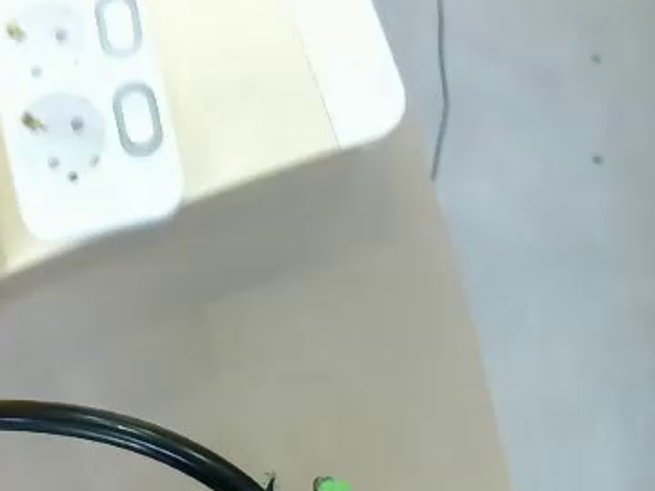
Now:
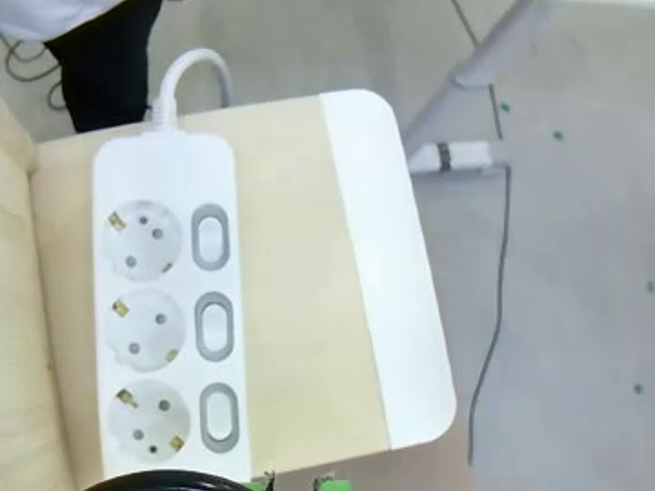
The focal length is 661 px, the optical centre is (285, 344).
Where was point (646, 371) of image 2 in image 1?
[602, 143]
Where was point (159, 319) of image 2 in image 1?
[59, 35]
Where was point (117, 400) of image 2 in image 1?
[24, 128]
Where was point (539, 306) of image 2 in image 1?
[485, 85]
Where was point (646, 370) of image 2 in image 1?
[602, 141]
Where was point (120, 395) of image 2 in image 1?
[27, 121]
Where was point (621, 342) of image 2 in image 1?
[574, 116]
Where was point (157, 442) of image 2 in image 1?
[75, 167]
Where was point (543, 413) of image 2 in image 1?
[503, 192]
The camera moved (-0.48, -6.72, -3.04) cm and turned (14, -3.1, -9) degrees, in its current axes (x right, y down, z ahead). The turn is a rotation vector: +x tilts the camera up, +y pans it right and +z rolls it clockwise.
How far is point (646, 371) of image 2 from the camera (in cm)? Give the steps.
In image 1: (602, 143)
Lens distortion: too large to triangulate
Estimated depth ≈ 140.0 cm
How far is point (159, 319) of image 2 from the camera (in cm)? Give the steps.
In image 1: (59, 35)
Lens distortion: too large to triangulate
Estimated depth ≈ 29.8 cm
